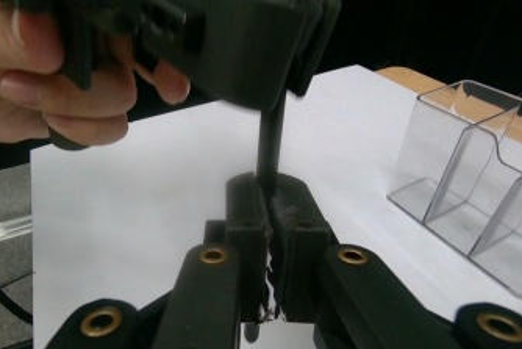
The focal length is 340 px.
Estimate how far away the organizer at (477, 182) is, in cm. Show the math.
True size ≈ 12.1 cm
Edges: (466, 255), (518, 98)
Size in pixels = √((518 - 466)² + (255 - 98)²) = 165 px
Distance from the camera = focal length · true size / size in pixels = 340 · 12.1 / 165 = 24.9 cm
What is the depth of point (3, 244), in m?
1.218
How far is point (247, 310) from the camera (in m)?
0.081
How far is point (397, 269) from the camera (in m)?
0.259
